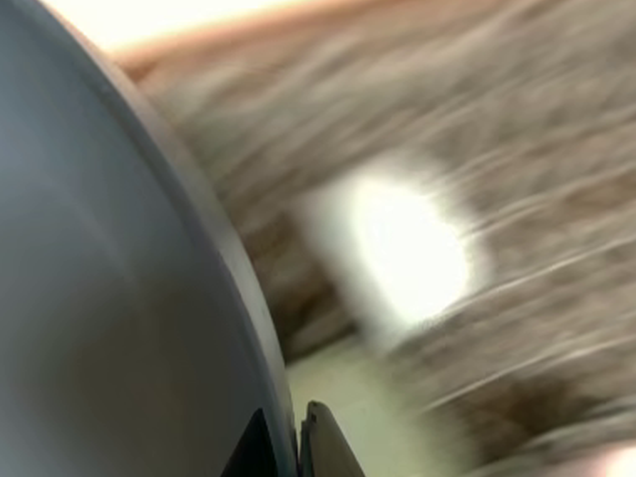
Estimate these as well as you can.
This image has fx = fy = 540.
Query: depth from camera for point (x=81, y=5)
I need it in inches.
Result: 18.3 inches from the camera.
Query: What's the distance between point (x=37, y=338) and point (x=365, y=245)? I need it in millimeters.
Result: That's roughly 313 millimeters.
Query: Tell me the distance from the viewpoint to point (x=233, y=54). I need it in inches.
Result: Depth: 19.6 inches.
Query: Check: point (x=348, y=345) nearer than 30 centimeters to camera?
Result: No.
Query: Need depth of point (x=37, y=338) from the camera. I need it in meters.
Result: It's 0.134 meters away.
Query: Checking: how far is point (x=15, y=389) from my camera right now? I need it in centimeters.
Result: It's about 13.7 centimeters away.
